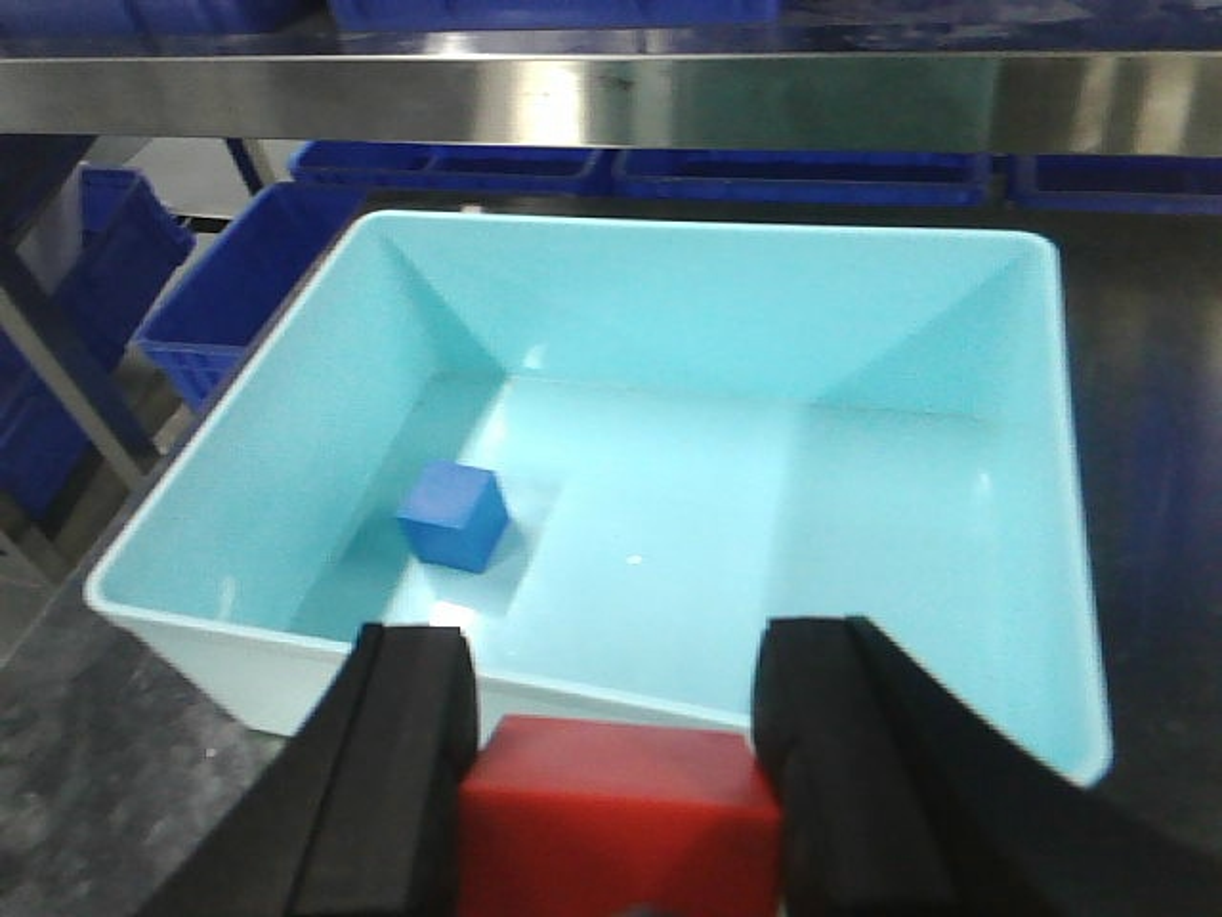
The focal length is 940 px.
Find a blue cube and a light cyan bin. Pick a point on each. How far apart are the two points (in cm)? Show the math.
Blue cube: pixel (453, 514), depth ≈ 40.8 cm
Light cyan bin: pixel (191, 619), depth ≈ 30.6 cm
Offset across the image ≈ 7.1 cm
Depth offset = 40.8 - 30.6 = 10.2 cm
Total distance = sqrt(offset across the image^2 + depth offset^2) = sqrt(7.1^2 + 10.2^2) = 12.4 cm
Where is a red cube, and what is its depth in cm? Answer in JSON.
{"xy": [623, 814], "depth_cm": 9.4}
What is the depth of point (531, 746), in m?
0.105
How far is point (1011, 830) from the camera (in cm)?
7.0
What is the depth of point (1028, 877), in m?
0.064
